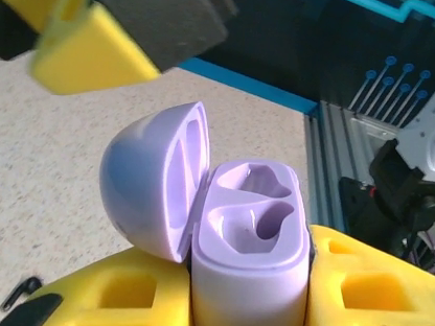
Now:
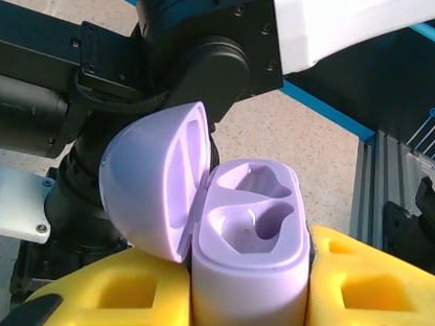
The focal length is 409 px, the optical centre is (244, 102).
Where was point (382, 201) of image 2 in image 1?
[336, 176]
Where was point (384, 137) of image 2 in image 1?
[326, 106]
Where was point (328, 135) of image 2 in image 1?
[273, 118]
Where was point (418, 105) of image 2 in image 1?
[355, 69]
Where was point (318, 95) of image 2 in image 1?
[255, 76]
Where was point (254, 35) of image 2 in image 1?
hidden
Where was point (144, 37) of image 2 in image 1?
moved
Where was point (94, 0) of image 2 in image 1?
out of view
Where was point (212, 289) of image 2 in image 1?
on the gripper
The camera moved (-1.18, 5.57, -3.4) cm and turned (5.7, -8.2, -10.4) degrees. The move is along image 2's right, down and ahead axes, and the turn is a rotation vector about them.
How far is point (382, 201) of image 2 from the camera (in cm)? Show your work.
Match in image 1: (336, 176)
Lens distortion: small
Corrected for the turn = (336, 176) rotated by (-5.7, 8.2, 10.4) degrees = (383, 245)
Shift in y = 245 - 201 = 44 px
Pixels from centre = 245 - 102 = 143 px
Depth = (focal length · move down - pixels from centre · move ahead) / shift = (409 · 5.57 - 143 · (-3.4)) / 44 = (2278.13 - (-486.2)) / 44 = 2764.33 / 44 = 62.8 cm
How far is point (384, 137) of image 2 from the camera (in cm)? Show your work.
Match in image 1: (326, 106)
Lens distortion: small
Corrected for the turn = (326, 106) rotated by (-5.7, 8.2, 10.4) degrees = (384, 169)
Shift in y = 169 - 137 = 32 px
Pixels from centre = 169 - 102 = 67 px
Depth = (focal length · move down - pixels from centre · move ahead) / shift = (409 · 5.57 - 67 · (-3.4)) / 32 = (2278.13 - (-227.8)) / 32 = 2505.93 / 32 = 78.3 cm
